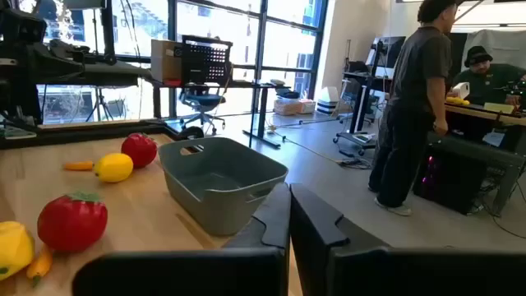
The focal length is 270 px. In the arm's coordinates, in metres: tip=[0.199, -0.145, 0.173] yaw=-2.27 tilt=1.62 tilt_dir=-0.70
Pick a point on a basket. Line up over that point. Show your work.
Basket: at (223, 178)
Spot straight below the gripper: below the picture
Error right in the picture ≈ -0.075 m
Error up in the picture ≈ 0.386 m
Picture right, in the arm's axes = (cos(yaw), sin(yaw)) = (cos(-2.27), sin(-2.27)) = (-0.644, -0.765)
Picture up, in the arm's axes = (-sin(yaw), cos(yaw)) = (0.765, -0.644)
Move = error right × picture right + error up × picture up = -0.075 × (-0.644, -0.765) + 0.386 × (0.765, -0.644) = (0.344, -0.191) m
New position = tip + move = (0.199, -0.145) + (0.344, -0.191) = (0.543, -0.336) m
Distance to move = √(0.344² + (-0.191)²) = 0.393 m
Lined up before moving (within 0.02 m)? 0.393 ≥ 0.02, so no
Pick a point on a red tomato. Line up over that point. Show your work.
Red tomato: at (74, 216)
Spot straight below the gripper: below the picture
Error right in the picture ≈ -0.209 m
Error up in the picture ≈ 0.156 m
Picture right, in the arm's axes = (cos(yaw), sin(yaw)) = (cos(-2.27), sin(-2.27)) = (-0.644, -0.765)
Picture up, in the arm's axes = (-sin(yaw), cos(yaw)) = (0.765, -0.644)
Move = error right × picture right + error up × picture up = -0.209 × (-0.644, -0.765) + 0.156 × (0.765, -0.644) = (0.254, 0.059) m
New position = tip + move = (0.199, -0.145) + (0.254, 0.059) = (0.453, -0.086) m
Distance to move = √(0.254² + 0.059²) = 0.261 m
Lined up before moving (within 0.02 m)? 0.261 ≥ 0.02, so no
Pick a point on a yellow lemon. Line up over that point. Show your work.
Yellow lemon: at (113, 167)
Spot straight below the gripper: below the picture
Error right in the picture ≈ -0.259 m
Error up in the picture ≈ 0.328 m
Picture right, in the arm's axes = (cos(yaw), sin(yaw)) = (cos(-2.27), sin(-2.27)) = (-0.644, -0.765)
Picture up, in the arm's axes = (-sin(yaw), cos(yaw)) = (0.765, -0.644)
Move = error right × picture right + error up × picture up = -0.259 × (-0.644, -0.765) + 0.328 × (0.765, -0.644) = (0.418, -0.013) m
New position = tip + move = (0.199, -0.145) + (0.418, -0.013) = (0.617, -0.158) m
Distance to move = √(0.418² + (-0.013)²) = 0.418 m
Lined up before moving (within 0.02 m)? 0.418 ≥ 0.02, so no
